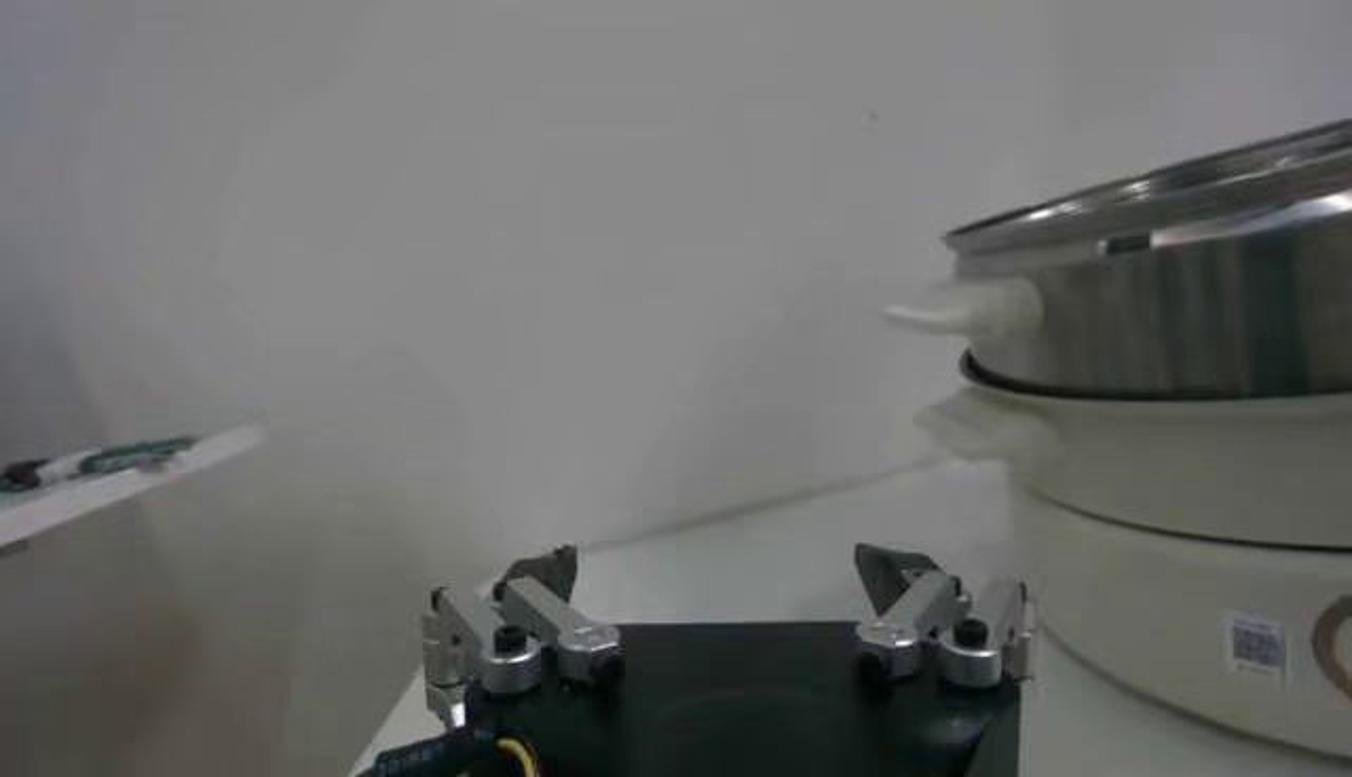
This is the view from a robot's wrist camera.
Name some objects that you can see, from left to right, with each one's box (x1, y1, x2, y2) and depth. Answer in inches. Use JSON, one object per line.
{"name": "white shelf", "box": [0, 427, 262, 547], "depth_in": 15.1}
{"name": "white electric cooker", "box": [889, 122, 1352, 756], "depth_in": 9.7}
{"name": "stainless steel steamer pot", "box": [889, 120, 1352, 399], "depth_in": 8.8}

